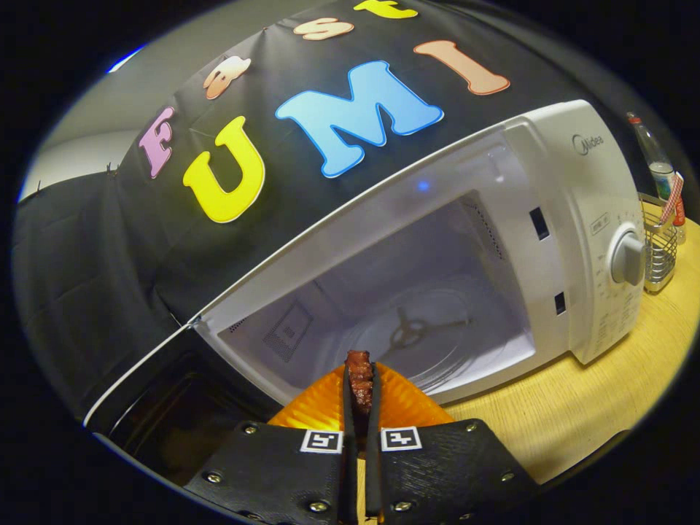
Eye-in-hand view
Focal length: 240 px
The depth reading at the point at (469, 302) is 0.27 meters.
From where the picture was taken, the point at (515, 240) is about 0.11 meters away.
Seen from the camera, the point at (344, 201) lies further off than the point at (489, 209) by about 0.43 meters.
